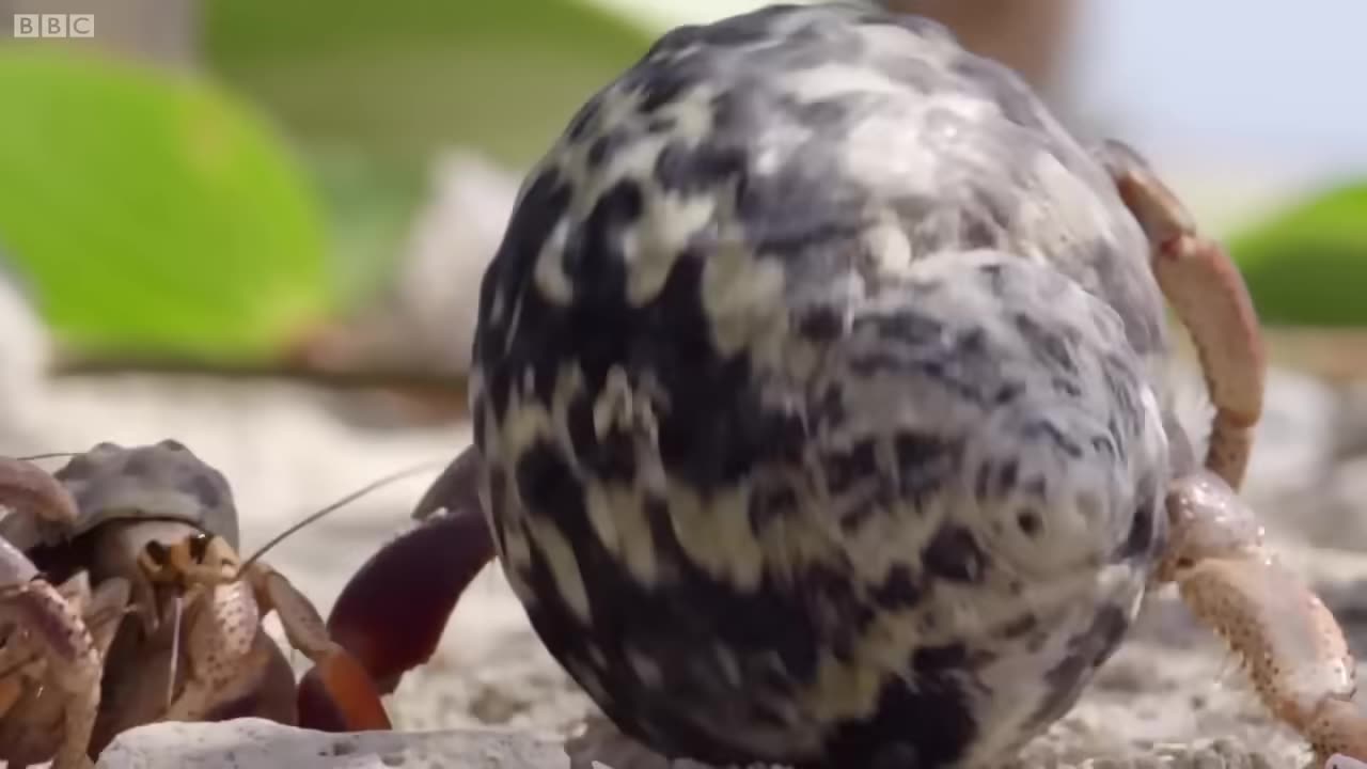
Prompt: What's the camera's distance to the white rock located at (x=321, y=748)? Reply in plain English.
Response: The camera is 127 mm from the white rock located at (x=321, y=748).

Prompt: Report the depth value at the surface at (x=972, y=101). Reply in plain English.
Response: It's 134 mm away.

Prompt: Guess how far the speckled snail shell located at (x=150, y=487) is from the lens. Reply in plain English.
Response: It's roughly 156 mm from the lens.

